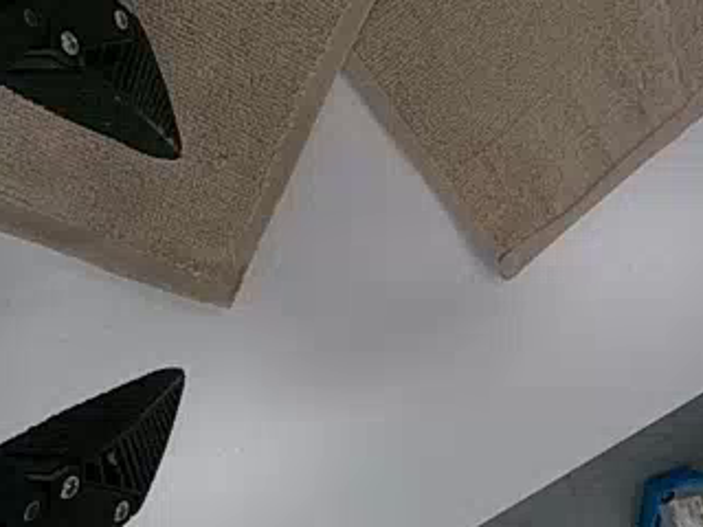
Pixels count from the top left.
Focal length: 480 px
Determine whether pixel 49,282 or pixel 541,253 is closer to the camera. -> Pixel 49,282
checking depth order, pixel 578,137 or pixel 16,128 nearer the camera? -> Pixel 16,128
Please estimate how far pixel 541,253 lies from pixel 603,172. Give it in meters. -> Roughly 0.056 m
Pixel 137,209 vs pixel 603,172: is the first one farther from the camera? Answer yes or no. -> No
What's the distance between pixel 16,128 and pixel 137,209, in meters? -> Roughly 0.053 m
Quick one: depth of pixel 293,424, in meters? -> Roughly 0.258 m
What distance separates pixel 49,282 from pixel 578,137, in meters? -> Roughly 0.267 m
